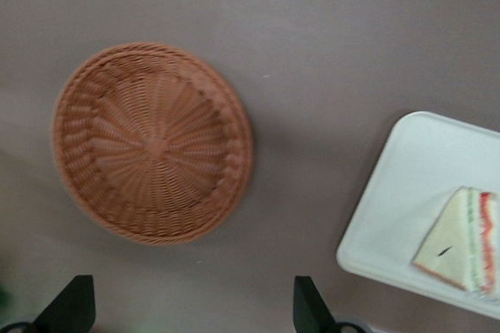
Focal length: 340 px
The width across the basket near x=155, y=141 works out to 29 centimetres.
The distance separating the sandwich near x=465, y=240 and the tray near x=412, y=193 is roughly 11 centimetres.
